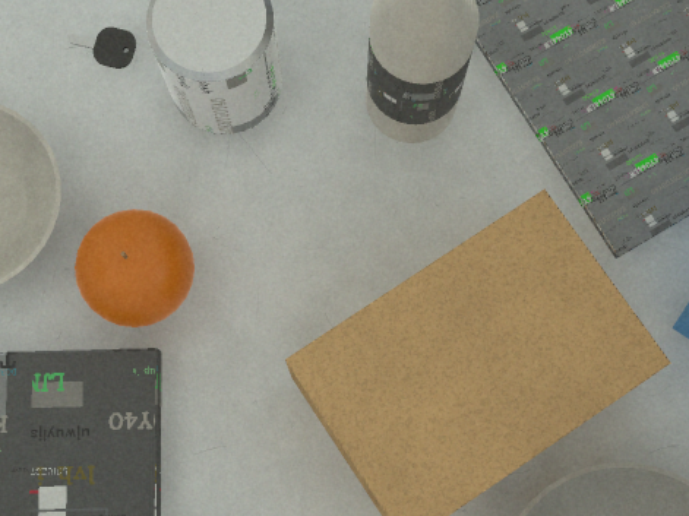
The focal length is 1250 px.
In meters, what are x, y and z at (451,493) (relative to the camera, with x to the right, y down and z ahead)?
(0.057, 0.126, 0.672)

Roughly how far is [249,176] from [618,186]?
0.236 meters

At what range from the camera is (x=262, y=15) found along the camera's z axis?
0.714m

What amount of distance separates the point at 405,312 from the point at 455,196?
139 millimetres

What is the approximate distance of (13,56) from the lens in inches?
32.50

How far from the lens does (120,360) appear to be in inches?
30.15

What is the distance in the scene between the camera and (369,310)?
0.692m

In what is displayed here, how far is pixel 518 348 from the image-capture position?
688 mm

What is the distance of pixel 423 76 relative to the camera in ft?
2.262

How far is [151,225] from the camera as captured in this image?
74.2 cm

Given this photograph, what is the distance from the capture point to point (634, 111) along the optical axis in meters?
0.807

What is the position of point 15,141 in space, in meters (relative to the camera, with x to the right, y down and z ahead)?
(-0.210, -0.075, 0.794)

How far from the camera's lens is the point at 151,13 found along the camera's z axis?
2.347 ft

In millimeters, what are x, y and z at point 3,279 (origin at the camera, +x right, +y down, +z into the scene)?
(-206, 13, 756)
